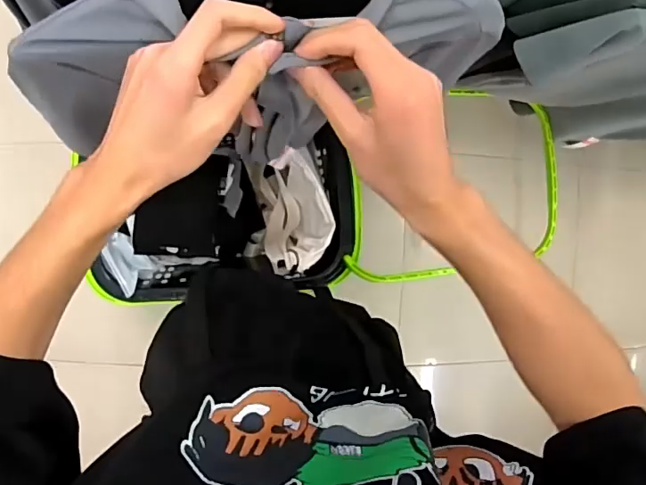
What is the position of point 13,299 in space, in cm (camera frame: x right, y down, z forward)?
(-19.6, 3.8, 30.9)

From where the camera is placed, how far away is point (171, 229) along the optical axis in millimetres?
1077

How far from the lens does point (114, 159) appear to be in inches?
12.42

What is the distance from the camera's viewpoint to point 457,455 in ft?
1.347

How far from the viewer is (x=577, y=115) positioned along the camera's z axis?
1.042m

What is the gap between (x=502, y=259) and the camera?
0.362 meters

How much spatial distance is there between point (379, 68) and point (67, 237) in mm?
217

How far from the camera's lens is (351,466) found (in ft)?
1.122

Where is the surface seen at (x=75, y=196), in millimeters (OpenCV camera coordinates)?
(-155, -29, 321)

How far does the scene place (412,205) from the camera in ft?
1.158

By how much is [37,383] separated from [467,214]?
340 mm

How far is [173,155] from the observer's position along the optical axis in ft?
1.047

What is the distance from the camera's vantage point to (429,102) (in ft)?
1.066

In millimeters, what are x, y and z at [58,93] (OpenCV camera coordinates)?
(-236, -137, 443)
